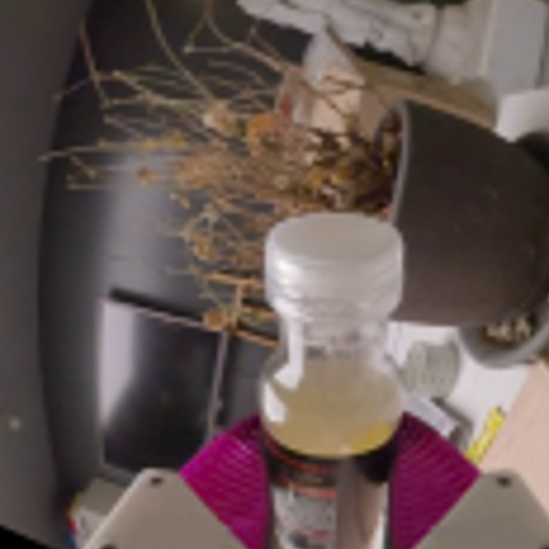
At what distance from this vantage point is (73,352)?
2.853 meters

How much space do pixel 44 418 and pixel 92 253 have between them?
1.653m

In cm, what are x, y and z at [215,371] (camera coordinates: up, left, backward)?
(-64.6, 40.7, -270.6)

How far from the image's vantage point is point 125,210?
8.358 feet

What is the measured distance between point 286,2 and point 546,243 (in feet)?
6.494

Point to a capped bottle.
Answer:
[333,366]

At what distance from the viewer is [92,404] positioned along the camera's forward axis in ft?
9.713

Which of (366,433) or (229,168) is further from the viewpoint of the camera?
(229,168)

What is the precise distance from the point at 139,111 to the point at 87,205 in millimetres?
711

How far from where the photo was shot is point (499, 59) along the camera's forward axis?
1.524 m

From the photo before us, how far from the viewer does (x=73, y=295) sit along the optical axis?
8.974 ft

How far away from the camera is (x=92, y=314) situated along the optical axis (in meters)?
2.756

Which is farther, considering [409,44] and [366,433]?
[409,44]

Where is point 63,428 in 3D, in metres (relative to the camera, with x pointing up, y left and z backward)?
(-1.331, 1.870, -3.063)

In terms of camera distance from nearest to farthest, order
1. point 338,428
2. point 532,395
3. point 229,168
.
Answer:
point 338,428 → point 532,395 → point 229,168

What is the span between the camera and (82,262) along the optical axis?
266.5cm

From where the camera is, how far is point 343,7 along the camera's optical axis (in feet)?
5.653

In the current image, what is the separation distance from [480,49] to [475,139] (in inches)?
70.08
